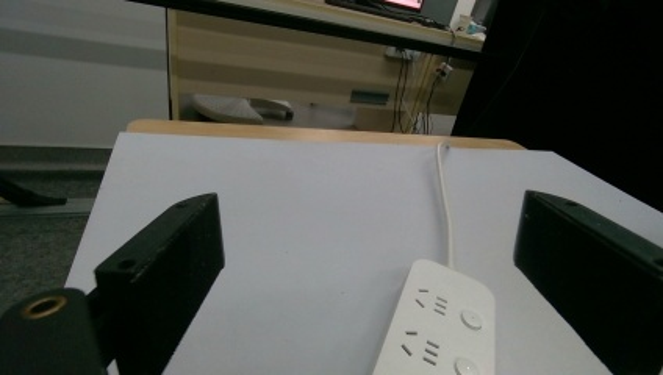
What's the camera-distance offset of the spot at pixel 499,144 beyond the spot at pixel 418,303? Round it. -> 51cm
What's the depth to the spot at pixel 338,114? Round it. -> 209cm
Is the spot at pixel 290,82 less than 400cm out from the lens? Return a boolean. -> True
